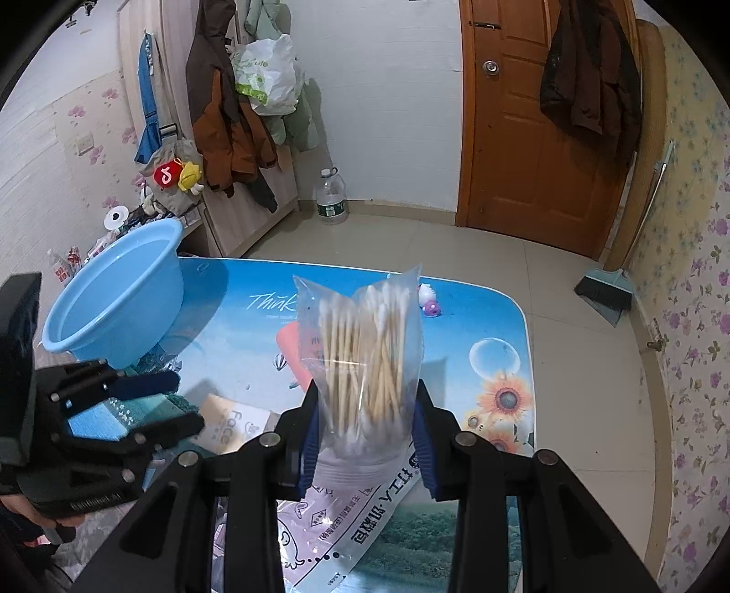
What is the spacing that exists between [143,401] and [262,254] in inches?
51.35

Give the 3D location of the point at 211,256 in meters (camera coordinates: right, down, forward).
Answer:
(-0.723, -0.266, 1.144)

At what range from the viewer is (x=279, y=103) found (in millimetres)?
851

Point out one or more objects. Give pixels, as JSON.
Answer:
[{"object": "water bottle", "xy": [332, 203]}]

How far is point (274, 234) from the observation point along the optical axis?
1558 mm

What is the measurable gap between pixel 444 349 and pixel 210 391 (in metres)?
0.22

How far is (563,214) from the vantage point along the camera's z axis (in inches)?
44.42

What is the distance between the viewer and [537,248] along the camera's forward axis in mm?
1284

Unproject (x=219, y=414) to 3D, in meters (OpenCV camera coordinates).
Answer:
(-0.115, 0.079, 0.187)

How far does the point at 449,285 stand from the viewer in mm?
309

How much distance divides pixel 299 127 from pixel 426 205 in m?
0.80

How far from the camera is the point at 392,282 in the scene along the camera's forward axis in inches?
4.75

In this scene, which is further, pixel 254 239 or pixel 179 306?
pixel 254 239

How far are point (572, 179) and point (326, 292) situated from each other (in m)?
1.49

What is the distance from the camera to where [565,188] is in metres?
1.03

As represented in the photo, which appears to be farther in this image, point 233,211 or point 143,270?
point 233,211

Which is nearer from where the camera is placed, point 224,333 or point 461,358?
point 461,358

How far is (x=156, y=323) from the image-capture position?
0.809 feet
